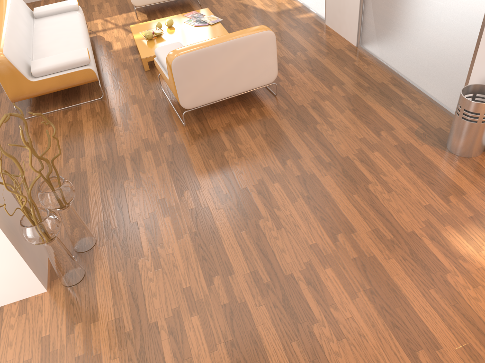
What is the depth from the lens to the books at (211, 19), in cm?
497.1
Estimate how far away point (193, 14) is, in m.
5.16
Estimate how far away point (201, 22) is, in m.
4.97
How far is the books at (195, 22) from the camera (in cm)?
503.3
